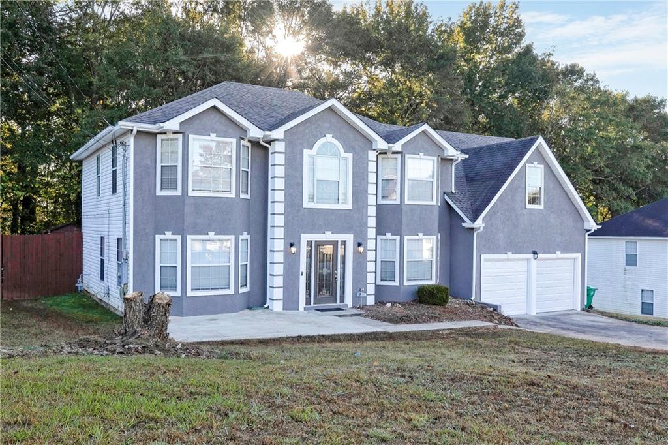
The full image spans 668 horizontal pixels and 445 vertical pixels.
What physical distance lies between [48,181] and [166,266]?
689 inches

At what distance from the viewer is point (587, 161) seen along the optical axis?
117 feet

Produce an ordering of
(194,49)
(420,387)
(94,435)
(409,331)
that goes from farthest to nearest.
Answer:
(194,49) → (409,331) → (420,387) → (94,435)

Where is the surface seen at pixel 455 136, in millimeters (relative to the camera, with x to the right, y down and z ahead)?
(5472, -3879, 24469)

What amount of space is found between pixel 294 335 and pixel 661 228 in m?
21.1

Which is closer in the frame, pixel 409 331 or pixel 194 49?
pixel 409 331

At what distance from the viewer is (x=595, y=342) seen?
13.1m

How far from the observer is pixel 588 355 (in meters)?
10.6

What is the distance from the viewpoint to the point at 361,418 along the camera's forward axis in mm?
5594

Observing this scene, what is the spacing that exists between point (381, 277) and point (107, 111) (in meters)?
15.8

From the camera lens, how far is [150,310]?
30.5 feet

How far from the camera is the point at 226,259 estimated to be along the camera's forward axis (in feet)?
50.9

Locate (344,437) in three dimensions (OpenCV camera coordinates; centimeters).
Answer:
(9, 201, 507)

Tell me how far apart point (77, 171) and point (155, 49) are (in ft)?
23.9

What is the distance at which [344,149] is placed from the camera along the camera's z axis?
17.2m

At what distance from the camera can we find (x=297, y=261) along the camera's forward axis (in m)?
16.4

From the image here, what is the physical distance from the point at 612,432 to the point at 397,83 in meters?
31.6

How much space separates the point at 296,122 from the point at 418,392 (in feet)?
35.7

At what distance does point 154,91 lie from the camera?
1030 inches

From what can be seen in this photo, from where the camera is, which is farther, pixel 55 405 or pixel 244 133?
pixel 244 133

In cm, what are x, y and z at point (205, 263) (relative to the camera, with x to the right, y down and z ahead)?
(-361, 116, 1518)

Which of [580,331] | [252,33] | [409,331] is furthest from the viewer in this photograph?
[252,33]
